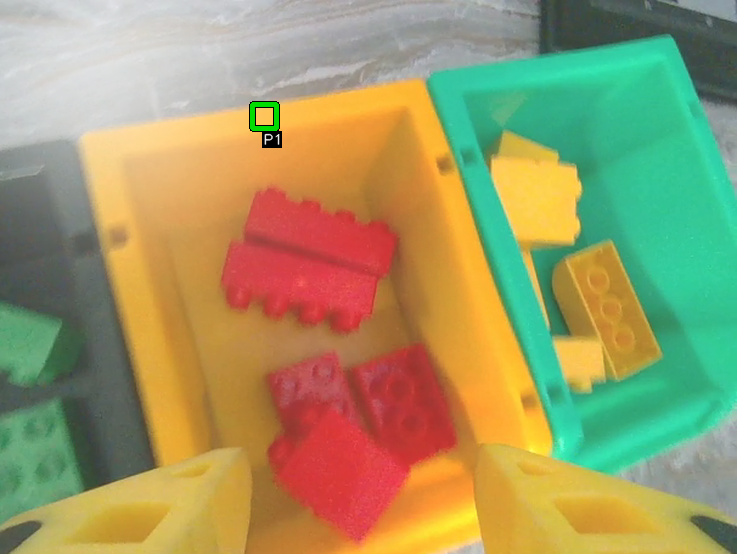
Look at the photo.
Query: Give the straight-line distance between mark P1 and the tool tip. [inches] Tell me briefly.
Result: Distance is 4.8 inches.
